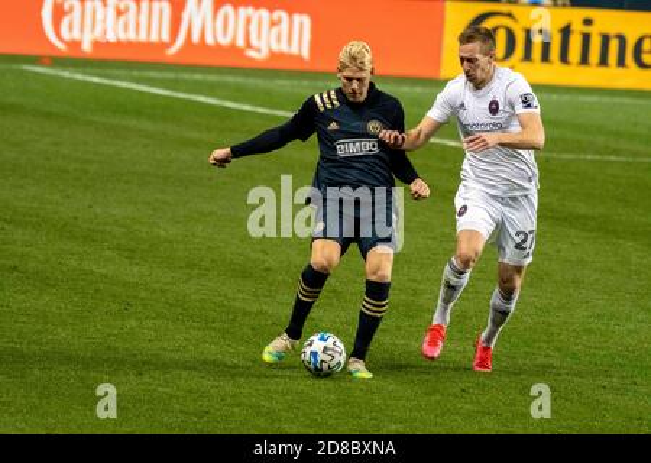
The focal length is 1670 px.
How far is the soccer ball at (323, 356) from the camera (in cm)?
1128.1
